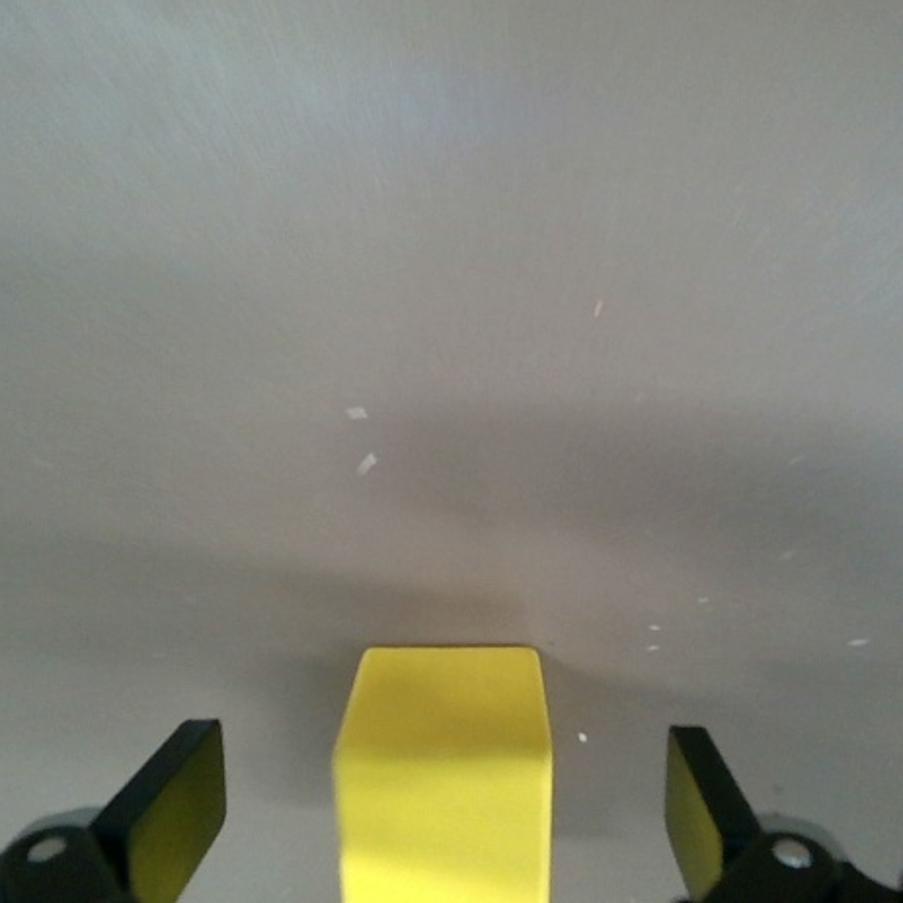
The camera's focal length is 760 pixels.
Question: Let me know the depth of the block. Measure in inches. No need to be exact. Say it as you would aloud.
Answer: six inches

